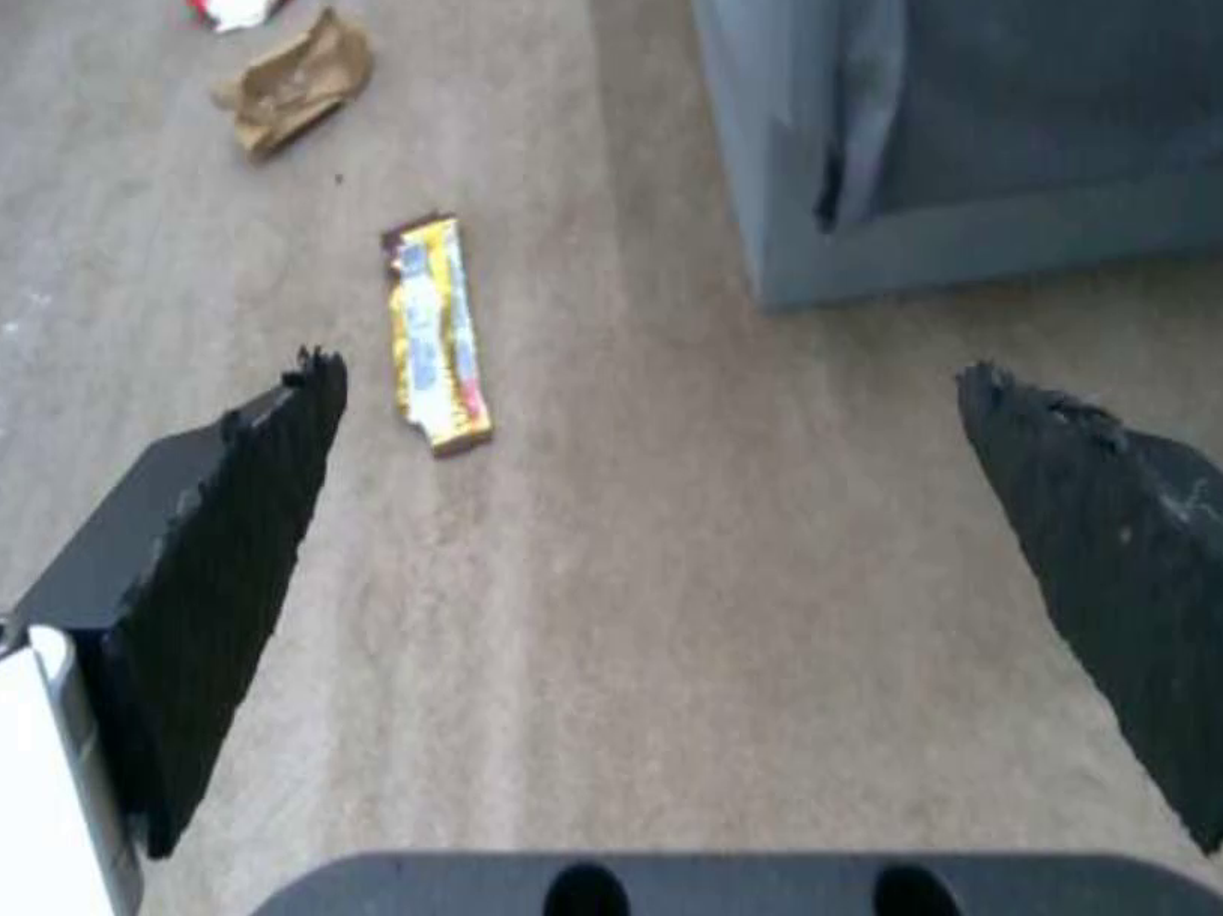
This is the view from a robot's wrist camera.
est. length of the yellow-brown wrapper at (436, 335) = 8.2 inches.
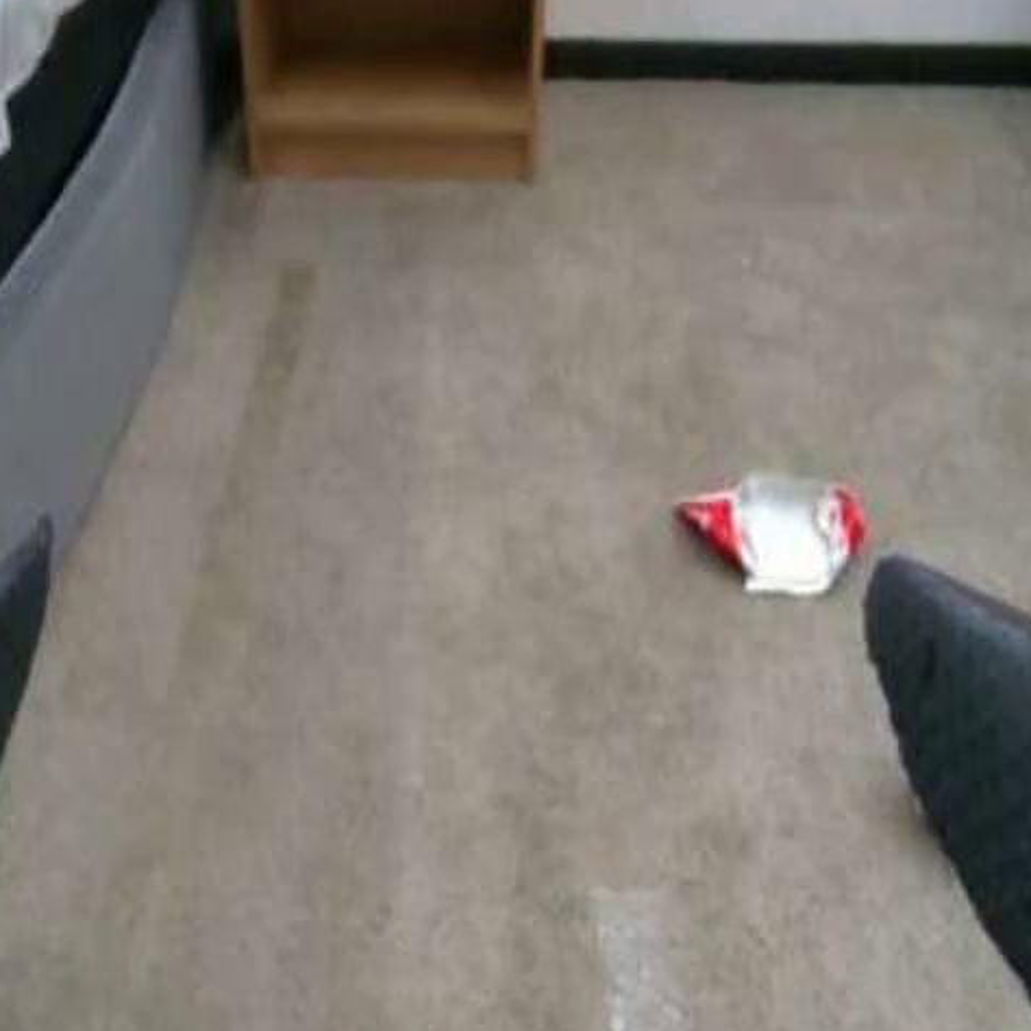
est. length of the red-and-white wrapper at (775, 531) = 5.8 inches.
